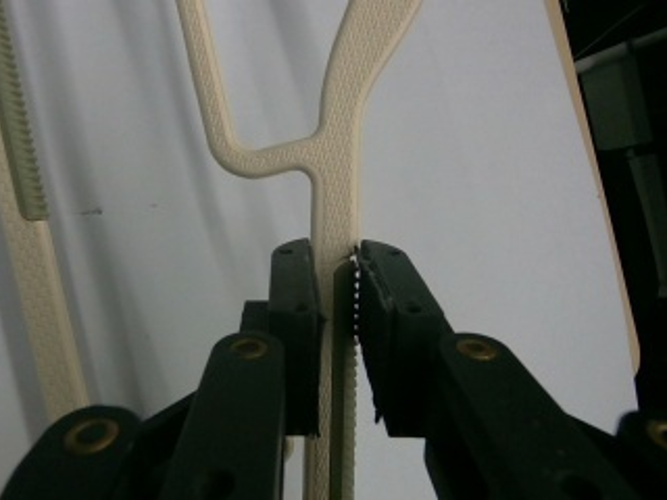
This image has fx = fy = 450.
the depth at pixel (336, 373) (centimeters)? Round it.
9
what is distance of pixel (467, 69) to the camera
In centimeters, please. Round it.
29
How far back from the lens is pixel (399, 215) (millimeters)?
228
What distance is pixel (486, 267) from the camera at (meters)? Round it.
0.27
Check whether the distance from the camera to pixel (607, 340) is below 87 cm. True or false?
True.
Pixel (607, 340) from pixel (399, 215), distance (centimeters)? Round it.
25
